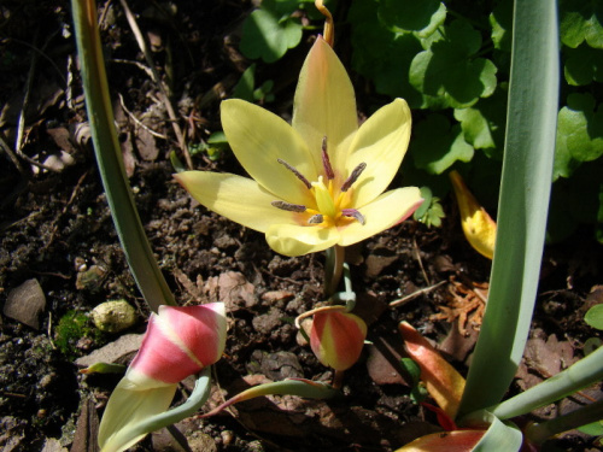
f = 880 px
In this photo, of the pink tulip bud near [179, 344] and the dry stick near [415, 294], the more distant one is the dry stick.
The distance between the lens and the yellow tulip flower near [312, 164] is 26.2 centimeters.
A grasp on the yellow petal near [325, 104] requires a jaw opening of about 1.8 centimeters.
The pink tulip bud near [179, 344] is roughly 1.9 centimeters across.
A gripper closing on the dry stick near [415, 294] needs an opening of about 0.2 centimeters.
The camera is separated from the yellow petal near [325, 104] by 25.4 centimeters.
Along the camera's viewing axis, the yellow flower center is 25.6 centimeters out.
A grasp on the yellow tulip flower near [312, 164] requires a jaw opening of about 6.5 centimeters.
